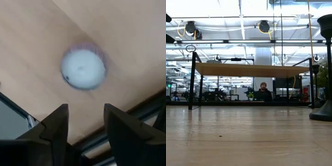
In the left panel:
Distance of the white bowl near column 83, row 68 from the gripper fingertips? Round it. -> 0.09 m
